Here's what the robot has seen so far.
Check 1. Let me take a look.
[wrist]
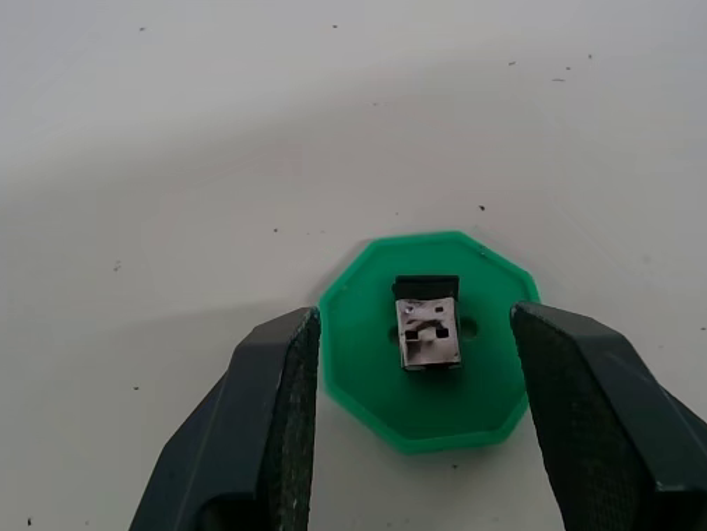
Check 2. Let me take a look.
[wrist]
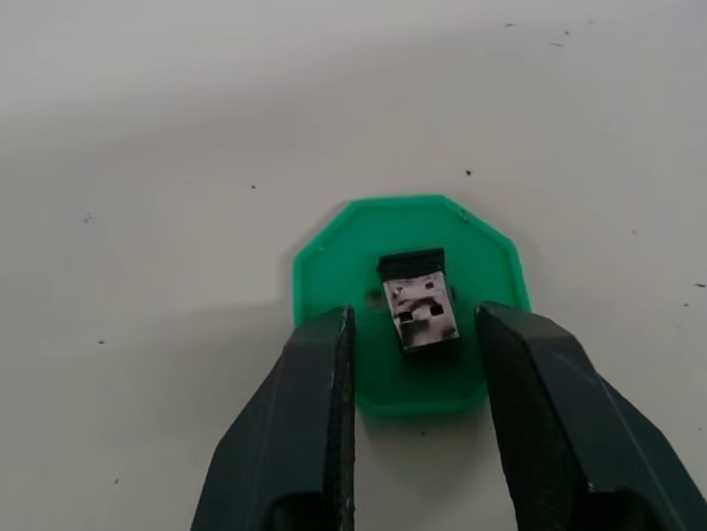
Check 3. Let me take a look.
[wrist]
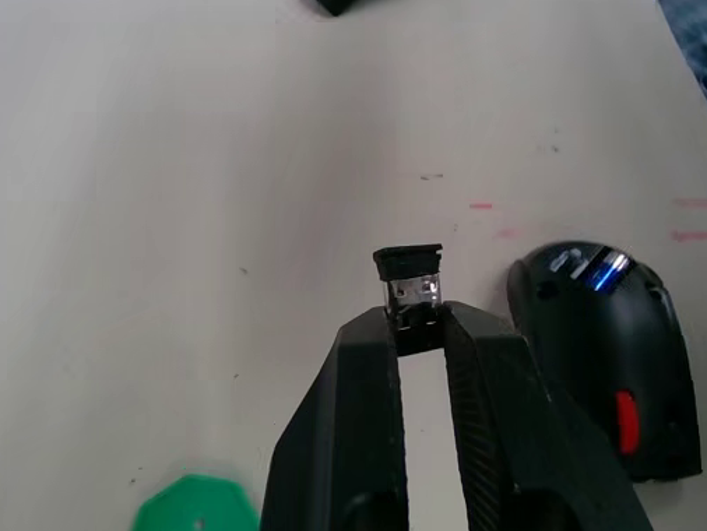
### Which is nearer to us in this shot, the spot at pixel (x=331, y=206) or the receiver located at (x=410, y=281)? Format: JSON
{"answer": "receiver located at (x=410, y=281)"}

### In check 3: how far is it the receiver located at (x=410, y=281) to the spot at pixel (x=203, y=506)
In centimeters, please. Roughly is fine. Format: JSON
{"answer_cm": 14}

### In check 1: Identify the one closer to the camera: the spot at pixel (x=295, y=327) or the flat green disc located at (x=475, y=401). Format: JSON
{"answer": "spot at pixel (x=295, y=327)"}

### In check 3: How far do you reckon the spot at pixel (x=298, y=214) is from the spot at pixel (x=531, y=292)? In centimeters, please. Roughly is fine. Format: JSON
{"answer_cm": 12}

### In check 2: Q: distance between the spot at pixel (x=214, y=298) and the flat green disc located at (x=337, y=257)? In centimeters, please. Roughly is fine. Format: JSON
{"answer_cm": 3}

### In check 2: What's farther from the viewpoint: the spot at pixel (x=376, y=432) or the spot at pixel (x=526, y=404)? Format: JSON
{"answer": "spot at pixel (x=376, y=432)"}

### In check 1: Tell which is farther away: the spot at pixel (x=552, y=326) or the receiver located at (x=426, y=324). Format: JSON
{"answer": "receiver located at (x=426, y=324)"}

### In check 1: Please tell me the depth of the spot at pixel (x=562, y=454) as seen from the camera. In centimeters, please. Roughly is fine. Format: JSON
{"answer_cm": 8}

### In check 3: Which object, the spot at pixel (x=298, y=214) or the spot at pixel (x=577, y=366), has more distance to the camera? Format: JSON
{"answer": "spot at pixel (x=298, y=214)"}

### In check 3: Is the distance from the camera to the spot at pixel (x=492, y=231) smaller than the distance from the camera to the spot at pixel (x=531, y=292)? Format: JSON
{"answer": false}

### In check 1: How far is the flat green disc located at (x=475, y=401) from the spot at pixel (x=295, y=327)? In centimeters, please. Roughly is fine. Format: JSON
{"answer_cm": 5}

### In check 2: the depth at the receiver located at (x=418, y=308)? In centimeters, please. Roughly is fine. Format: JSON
{"answer_cm": 11}

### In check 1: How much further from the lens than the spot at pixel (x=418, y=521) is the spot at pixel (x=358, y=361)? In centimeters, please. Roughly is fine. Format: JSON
{"answer_cm": 2}

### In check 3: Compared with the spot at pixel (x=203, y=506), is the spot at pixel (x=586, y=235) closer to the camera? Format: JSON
{"answer": false}

